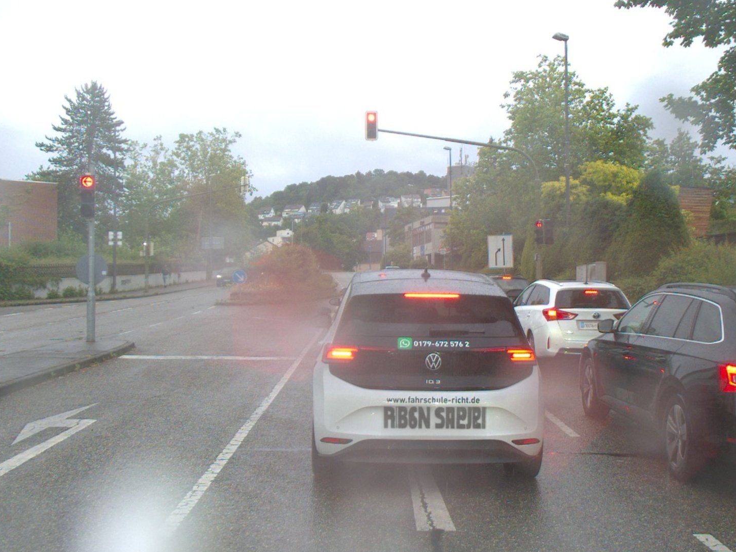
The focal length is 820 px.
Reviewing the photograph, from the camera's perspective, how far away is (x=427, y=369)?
5742 mm

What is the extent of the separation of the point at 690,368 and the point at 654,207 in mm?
21127

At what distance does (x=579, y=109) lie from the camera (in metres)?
51.9

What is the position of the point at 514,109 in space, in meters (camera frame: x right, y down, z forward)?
(10.52, -11.39, 58.69)

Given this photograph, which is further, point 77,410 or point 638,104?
point 638,104

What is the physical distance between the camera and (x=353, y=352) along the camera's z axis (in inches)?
232

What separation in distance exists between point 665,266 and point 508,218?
2392cm

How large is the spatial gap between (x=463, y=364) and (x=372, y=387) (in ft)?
2.17

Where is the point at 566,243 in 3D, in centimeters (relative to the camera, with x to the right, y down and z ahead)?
(767, -118, 3162)

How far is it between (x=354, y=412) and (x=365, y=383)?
21cm

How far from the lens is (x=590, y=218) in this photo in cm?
2958

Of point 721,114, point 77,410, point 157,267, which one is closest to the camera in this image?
point 77,410

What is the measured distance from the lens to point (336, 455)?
5793mm

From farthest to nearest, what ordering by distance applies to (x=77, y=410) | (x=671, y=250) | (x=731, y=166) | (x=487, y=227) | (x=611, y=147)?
(x=731, y=166), (x=611, y=147), (x=487, y=227), (x=671, y=250), (x=77, y=410)

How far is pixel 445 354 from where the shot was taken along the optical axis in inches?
227

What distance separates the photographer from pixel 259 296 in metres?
35.9

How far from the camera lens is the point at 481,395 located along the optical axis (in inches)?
226

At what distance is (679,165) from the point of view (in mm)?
76720

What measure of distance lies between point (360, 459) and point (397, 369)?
0.64m

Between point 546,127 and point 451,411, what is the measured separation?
48697 millimetres

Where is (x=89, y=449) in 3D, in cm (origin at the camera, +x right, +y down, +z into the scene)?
(-242, 144, 724)

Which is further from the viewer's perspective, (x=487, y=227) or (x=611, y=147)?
(x=611, y=147)

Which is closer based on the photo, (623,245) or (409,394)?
(409,394)
